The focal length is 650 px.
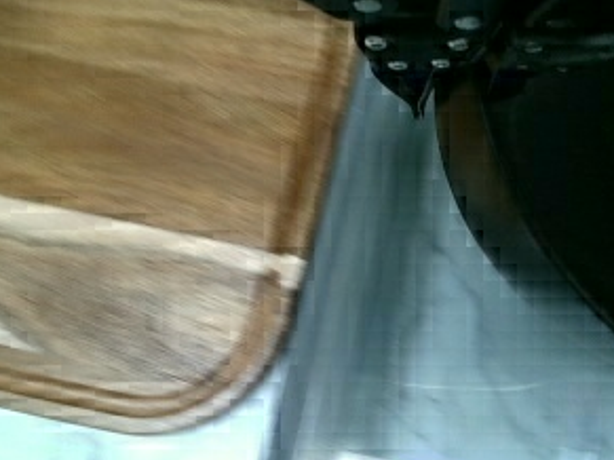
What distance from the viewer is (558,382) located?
0.924ft

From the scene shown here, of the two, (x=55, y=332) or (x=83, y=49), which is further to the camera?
(x=83, y=49)

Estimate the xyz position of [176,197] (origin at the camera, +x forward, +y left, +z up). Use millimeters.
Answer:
(294, 59, 15)

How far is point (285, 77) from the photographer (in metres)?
0.308

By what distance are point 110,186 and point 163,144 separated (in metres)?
0.031

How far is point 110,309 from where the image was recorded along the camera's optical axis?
284 mm

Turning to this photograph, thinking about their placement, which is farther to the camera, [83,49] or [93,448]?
[83,49]

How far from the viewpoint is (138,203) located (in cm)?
29.5

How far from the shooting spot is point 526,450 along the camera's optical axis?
27.6 centimetres

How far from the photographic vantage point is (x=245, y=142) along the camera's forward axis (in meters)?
0.299

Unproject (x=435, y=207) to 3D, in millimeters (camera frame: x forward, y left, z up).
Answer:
(303, -60, 10)

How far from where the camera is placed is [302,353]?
0.921ft

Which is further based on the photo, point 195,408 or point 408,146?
point 408,146

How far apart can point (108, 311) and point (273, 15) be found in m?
0.159

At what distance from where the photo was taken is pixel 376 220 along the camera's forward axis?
29.8 centimetres

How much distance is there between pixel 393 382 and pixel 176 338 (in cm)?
9.6

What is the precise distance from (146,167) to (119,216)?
2.5 cm

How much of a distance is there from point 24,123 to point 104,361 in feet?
0.394

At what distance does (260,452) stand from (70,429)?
0.083m

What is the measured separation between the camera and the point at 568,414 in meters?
0.278

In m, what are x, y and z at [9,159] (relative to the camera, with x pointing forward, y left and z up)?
(0.305, 0.138, 0.033)
